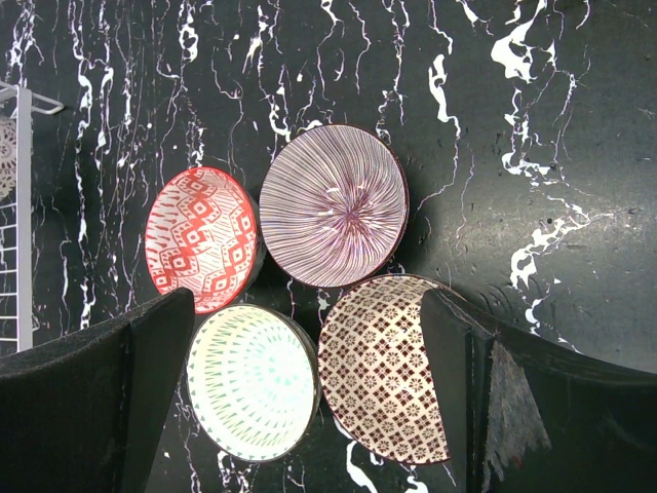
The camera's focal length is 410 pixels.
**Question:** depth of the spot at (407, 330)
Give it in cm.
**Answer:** 30

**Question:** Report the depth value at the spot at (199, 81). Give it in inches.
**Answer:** 16

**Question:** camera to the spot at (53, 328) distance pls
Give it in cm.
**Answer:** 50

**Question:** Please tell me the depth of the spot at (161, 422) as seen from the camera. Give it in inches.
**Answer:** 5

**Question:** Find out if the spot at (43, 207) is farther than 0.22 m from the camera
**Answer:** yes

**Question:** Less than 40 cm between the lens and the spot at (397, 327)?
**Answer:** yes

